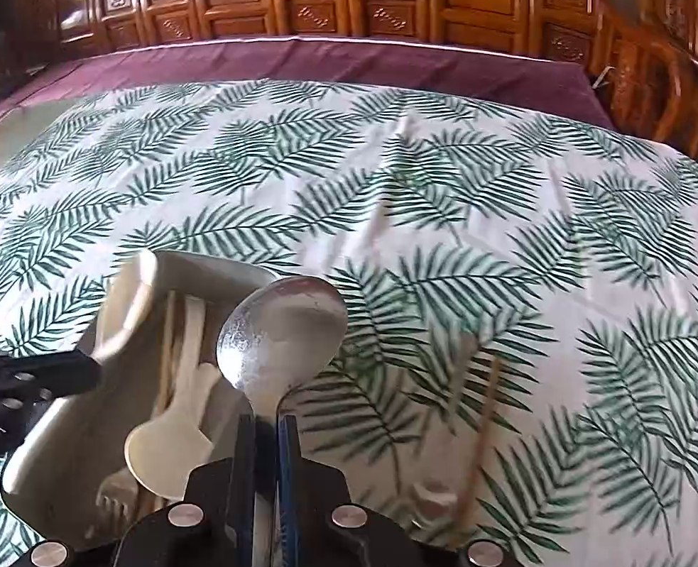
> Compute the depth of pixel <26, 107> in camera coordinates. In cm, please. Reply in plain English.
Looking through the camera, pixel <26, 107> is about 71.5 cm away.
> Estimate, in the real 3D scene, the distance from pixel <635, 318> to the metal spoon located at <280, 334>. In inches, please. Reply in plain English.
Measured point to point, pixel <635, 318> and the metal spoon located at <280, 334> are 12.5 in apart.
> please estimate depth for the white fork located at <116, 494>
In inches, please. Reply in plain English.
The range from the camera to the white fork located at <116, 494> is 8.3 in.
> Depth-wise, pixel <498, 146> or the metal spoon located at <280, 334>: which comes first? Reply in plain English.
Of pixel <498, 146> and the metal spoon located at <280, 334>, the shallower in depth is the metal spoon located at <280, 334>.
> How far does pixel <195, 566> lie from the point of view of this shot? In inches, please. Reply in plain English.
The camera is separated from pixel <195, 566> by 2.5 in.
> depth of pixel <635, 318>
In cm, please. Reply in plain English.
The range from the camera to pixel <635, 318> is 31.4 cm.
